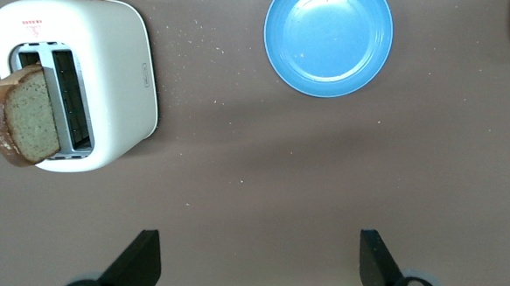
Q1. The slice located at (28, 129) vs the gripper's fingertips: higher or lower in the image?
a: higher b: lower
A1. a: higher

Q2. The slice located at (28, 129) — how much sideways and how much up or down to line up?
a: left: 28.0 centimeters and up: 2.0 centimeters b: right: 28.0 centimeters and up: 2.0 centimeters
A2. a: left: 28.0 centimeters and up: 2.0 centimeters

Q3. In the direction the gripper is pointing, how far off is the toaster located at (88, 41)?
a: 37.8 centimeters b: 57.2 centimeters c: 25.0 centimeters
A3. c: 25.0 centimeters

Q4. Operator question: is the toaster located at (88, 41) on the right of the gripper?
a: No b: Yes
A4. a: No

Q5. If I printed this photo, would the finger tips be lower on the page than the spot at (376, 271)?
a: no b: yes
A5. a: no

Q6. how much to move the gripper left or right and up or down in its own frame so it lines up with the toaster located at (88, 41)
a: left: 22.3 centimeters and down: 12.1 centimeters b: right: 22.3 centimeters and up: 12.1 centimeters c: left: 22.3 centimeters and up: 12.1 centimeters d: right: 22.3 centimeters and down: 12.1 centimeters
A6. c: left: 22.3 centimeters and up: 12.1 centimeters

